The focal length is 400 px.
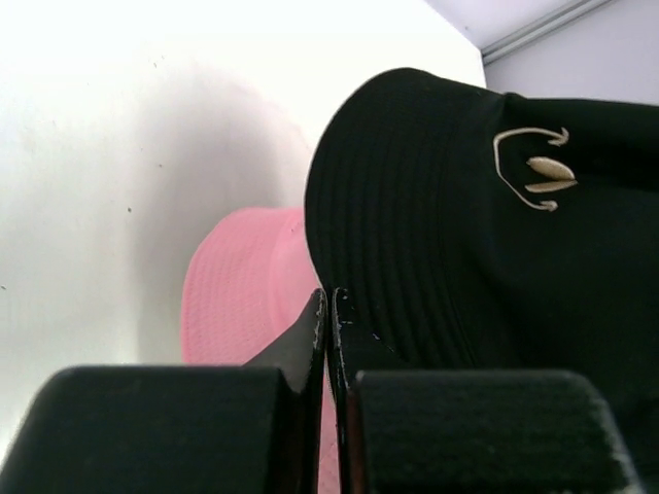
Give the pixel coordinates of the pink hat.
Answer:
(247,278)

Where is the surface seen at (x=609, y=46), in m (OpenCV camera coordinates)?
(0.528, -0.386, 0.752)

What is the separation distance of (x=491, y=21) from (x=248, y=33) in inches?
24.66

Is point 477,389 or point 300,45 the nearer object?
point 477,389

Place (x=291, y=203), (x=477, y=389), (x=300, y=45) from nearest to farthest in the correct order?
(x=477, y=389)
(x=291, y=203)
(x=300, y=45)

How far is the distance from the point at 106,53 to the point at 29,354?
21.6 centimetres

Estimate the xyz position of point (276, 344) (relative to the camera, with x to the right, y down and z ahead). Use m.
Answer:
(-0.013, 0.022, 0.094)

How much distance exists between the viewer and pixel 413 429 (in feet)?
0.101

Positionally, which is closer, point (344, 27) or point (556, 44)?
point (344, 27)

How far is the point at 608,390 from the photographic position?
0.536 ft

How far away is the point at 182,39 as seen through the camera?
1.115ft

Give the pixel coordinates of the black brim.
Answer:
[438, 268]

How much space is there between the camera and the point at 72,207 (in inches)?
10.19

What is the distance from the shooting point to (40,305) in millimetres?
238

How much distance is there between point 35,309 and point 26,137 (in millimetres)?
107

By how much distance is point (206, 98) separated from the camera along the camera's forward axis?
0.347m

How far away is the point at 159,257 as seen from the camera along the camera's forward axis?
29.3cm

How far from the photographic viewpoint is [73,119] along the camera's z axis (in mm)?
268

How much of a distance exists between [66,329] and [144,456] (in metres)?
0.265
